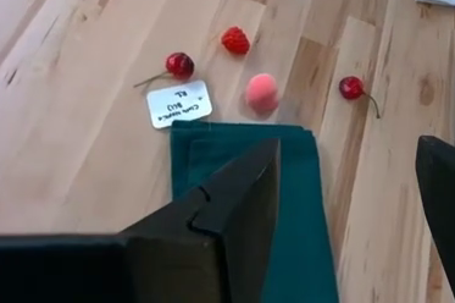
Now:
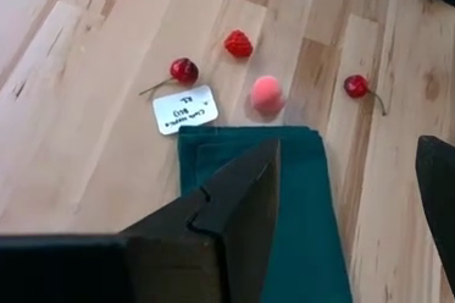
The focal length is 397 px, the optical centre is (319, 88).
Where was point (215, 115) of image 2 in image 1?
[209, 111]
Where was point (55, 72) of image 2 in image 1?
[49, 61]
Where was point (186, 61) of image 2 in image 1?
[182, 56]
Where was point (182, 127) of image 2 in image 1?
[175, 121]
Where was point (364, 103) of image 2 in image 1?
[358, 105]
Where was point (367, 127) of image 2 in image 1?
[361, 129]
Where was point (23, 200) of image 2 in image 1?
[11, 190]
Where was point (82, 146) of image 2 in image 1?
[73, 136]
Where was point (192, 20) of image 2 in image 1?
[189, 14]
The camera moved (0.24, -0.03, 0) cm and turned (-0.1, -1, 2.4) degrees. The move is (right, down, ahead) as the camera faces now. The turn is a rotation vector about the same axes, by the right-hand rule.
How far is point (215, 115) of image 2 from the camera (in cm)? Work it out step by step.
Match in image 1: (209, 111)
Lens distortion: small
Corrected for the turn = (209, 111) rotated by (0.1, 1, -2.4) degrees = (217, 115)
Shift in x = 217 - 215 = 2 px, too small to triangulate
Depth ≈ 34.8 cm
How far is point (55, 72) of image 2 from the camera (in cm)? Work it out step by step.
Match in image 1: (49, 61)
Lens distortion: small
Corrected for the turn = (49, 61) rotated by (0.1, 1, -2.4) degrees = (58, 72)
Shift in x = 58 - 55 = 3 px, too small to triangulate
Depth ≈ 32.6 cm
